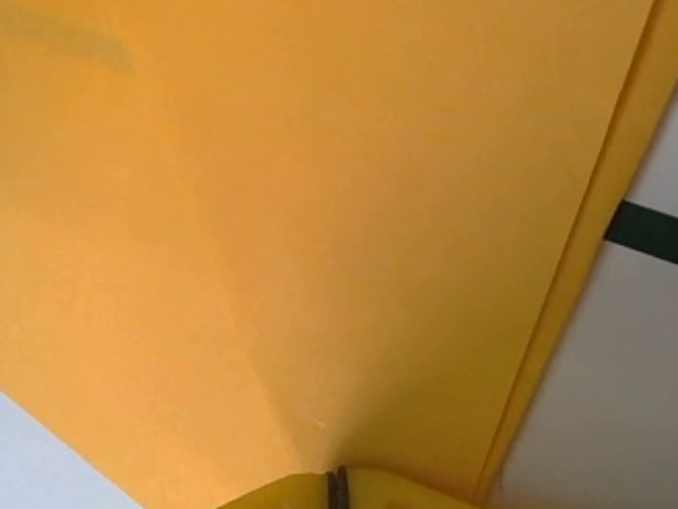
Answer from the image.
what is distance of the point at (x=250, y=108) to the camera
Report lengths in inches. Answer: 3.6 in
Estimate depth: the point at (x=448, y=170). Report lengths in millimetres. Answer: 81 mm
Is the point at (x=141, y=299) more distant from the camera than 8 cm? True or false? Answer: True
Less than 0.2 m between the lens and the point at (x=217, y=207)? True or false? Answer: True
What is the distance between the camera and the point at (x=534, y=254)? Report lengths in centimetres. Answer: 7.8 cm
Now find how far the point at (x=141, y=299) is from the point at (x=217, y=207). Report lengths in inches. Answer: 0.8 in
